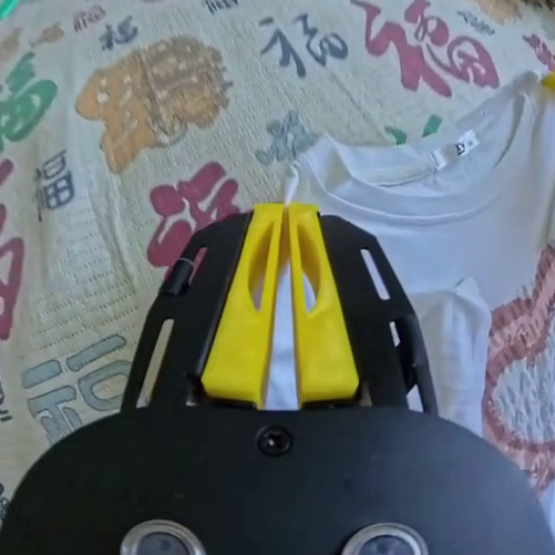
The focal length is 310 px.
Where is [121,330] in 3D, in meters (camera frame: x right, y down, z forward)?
(-0.126, 0.048, 0.240)

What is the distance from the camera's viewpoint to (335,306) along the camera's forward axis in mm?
83

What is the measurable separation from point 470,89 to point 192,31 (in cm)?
34.4

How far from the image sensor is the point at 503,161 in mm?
264

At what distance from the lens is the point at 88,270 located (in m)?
0.241

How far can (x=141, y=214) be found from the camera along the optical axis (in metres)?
0.251

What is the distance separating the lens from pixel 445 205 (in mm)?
258

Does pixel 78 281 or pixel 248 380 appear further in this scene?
pixel 78 281

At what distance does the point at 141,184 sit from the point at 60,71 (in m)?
0.216

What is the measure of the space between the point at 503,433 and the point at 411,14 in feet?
1.658

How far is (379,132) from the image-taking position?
10.44 inches

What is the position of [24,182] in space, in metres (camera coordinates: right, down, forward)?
(-0.265, -0.081, 0.251)

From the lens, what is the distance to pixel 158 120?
0.861 ft

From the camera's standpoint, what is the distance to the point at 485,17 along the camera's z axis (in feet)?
1.012

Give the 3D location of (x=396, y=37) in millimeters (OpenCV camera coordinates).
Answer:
(148, -283, 284)

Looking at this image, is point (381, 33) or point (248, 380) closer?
point (248, 380)

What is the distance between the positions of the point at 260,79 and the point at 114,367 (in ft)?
0.986

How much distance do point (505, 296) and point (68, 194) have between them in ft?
1.413

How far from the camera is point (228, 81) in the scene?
0.269 metres

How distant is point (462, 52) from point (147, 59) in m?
0.399

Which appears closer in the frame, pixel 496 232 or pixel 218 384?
pixel 218 384
